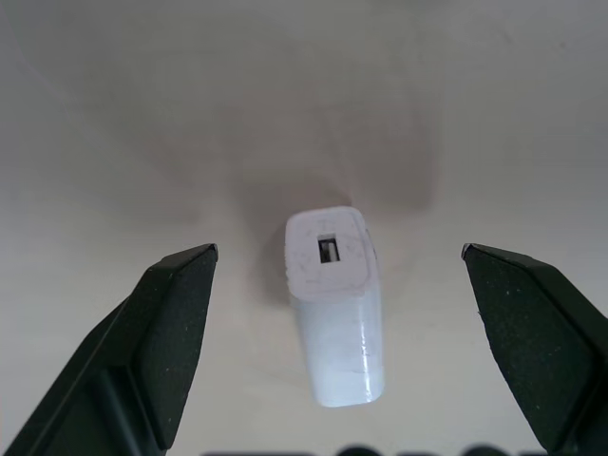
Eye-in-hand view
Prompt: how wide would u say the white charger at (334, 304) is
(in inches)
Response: 0.8 inches

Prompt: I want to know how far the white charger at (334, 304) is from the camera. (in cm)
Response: 8.5 centimetres

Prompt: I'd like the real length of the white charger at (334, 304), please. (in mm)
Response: 55 millimetres

